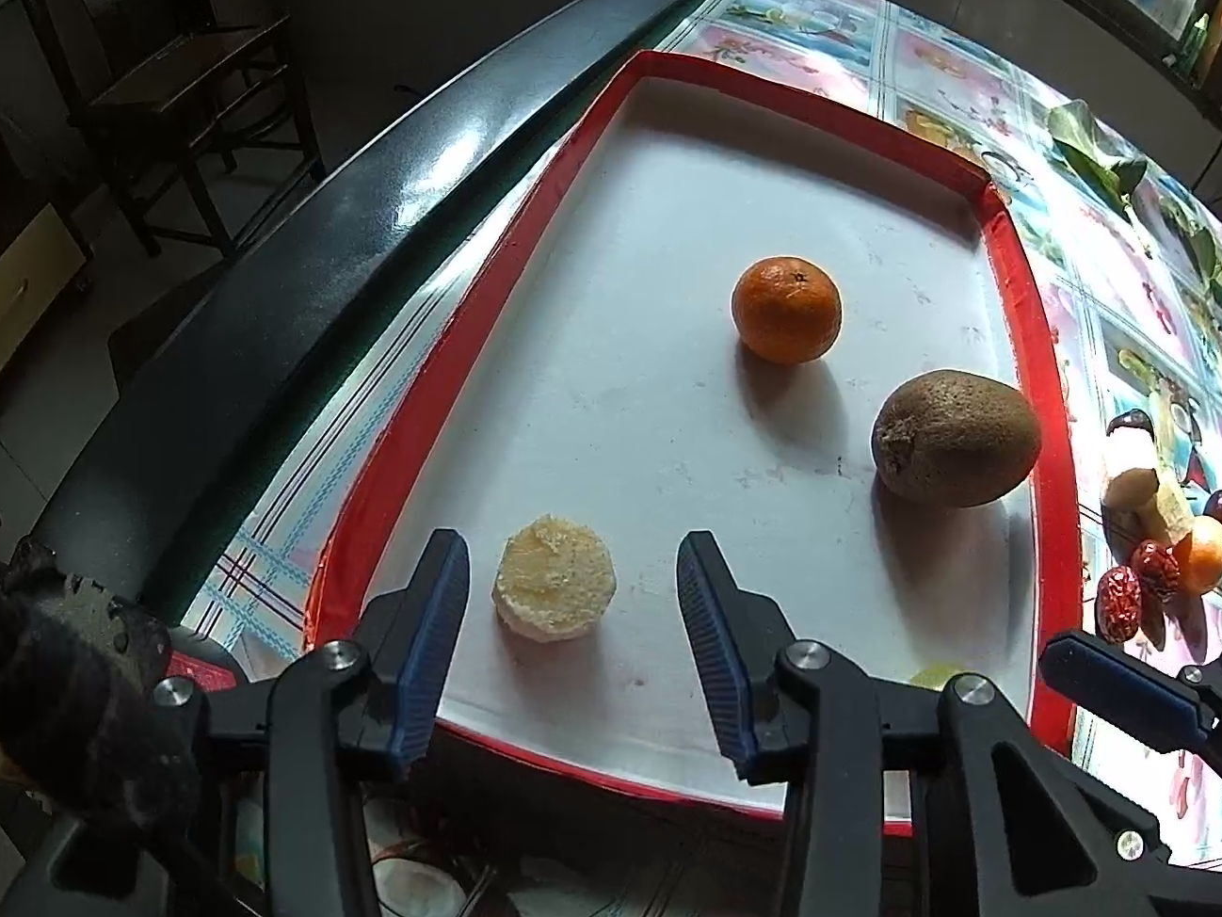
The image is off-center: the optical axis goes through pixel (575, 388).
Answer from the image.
Input: Locate the pale banana slice in 3D relative to the camera. Output x, y, z in centimetres, where the axes are x right, y up, z backward.
Output: (-0.4, -4.0, -12.2)
Input: Using the camera axes x right, y up, z backward, what are the x, y, z coordinates of the tangerine in centimetres?
Output: (6.4, 2.5, -16.4)
Input: pos of the kiwi relative to cam, x right, y up, z backward, in centimetres
Output: (10.0, -1.1, -12.9)
